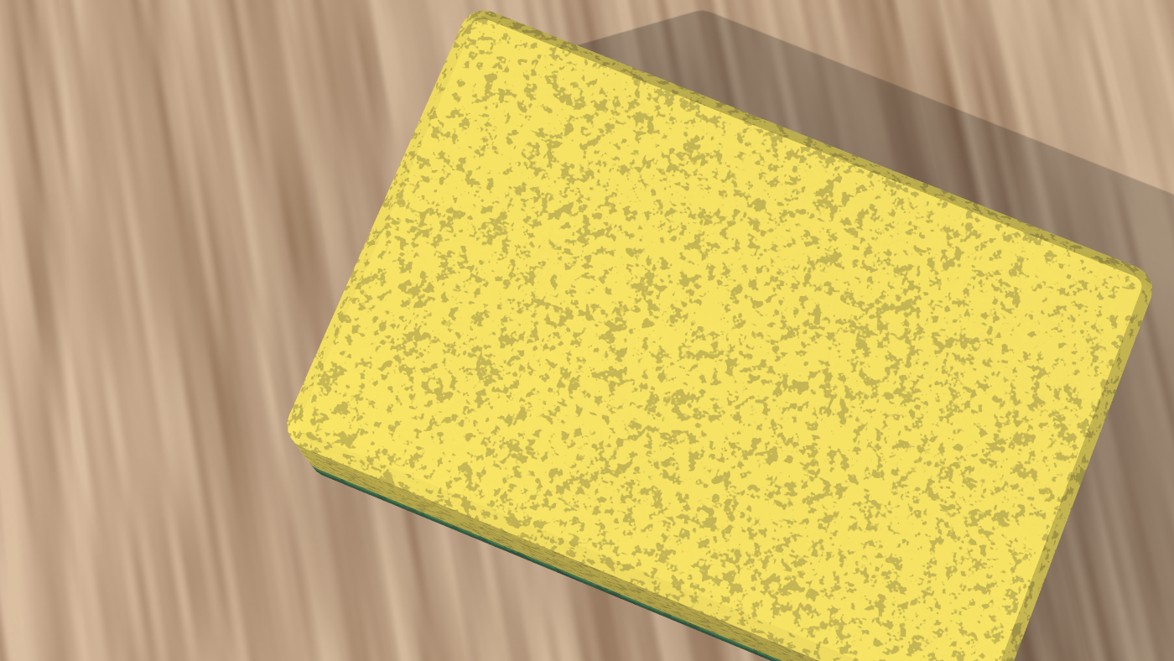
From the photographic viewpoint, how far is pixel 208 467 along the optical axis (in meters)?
0.397

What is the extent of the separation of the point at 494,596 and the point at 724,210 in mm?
72

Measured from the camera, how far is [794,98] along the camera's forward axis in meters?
0.409

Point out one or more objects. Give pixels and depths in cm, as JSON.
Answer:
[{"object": "sponge", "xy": [716, 362], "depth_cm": 36.7}]

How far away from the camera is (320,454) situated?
367 mm

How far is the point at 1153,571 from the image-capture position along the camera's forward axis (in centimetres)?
39.4

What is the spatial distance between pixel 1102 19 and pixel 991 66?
0.020 meters

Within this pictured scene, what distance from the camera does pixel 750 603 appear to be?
36.1 cm

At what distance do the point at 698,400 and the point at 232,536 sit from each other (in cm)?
8.0

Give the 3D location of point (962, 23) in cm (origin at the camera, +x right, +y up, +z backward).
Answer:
(6.1, 5.0, -41.2)

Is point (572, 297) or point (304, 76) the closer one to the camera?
point (572, 297)

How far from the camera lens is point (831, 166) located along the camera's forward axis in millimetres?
373

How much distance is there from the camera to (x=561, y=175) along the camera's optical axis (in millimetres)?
373

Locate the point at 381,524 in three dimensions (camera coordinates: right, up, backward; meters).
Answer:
(-0.032, -0.030, -0.396)

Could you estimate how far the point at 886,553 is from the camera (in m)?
0.362

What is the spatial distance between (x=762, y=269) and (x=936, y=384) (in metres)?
0.030

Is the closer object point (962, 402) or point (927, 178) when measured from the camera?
point (962, 402)

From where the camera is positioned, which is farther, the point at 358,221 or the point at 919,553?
the point at 358,221
